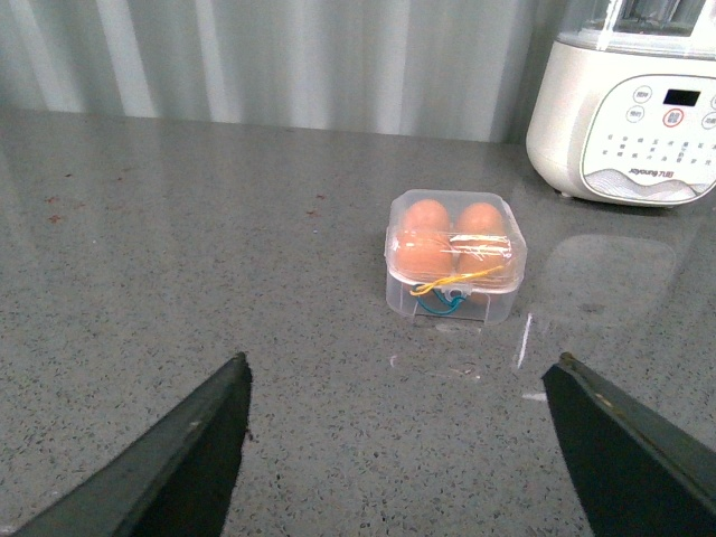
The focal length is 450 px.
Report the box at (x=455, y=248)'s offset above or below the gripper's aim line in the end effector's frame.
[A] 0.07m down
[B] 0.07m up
[A] 0.07m down
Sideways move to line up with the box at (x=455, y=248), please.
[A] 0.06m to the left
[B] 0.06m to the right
[B] 0.06m to the right
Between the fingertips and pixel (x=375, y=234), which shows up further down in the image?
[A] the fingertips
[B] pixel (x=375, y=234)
[A] the fingertips
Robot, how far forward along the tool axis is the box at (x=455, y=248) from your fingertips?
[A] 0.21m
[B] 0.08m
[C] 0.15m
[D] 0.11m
[A] 0.21m
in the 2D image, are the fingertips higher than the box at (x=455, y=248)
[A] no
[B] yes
[A] no
